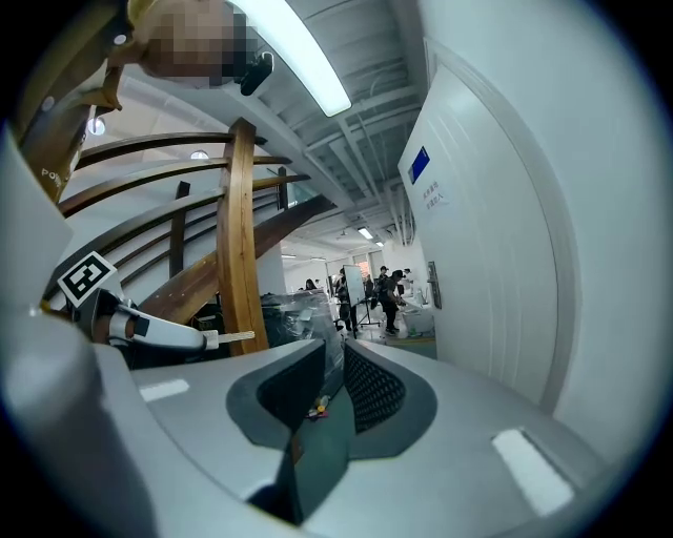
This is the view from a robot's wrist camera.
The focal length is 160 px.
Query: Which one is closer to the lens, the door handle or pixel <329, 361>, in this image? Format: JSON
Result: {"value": "door handle"}
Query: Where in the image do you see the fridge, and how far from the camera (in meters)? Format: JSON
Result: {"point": null, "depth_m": null}
